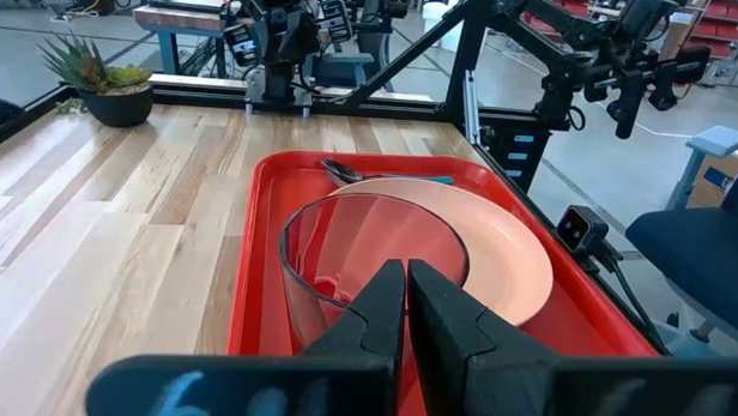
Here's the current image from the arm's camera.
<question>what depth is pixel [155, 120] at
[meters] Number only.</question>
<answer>0.661</answer>
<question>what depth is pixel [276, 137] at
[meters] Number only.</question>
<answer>0.662</answer>
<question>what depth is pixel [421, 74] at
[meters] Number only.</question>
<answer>3.573</answer>
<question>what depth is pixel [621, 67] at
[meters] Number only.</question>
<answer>0.661</answer>
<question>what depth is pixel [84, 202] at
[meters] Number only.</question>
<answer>0.448</answer>
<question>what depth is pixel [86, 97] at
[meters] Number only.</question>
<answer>0.579</answer>
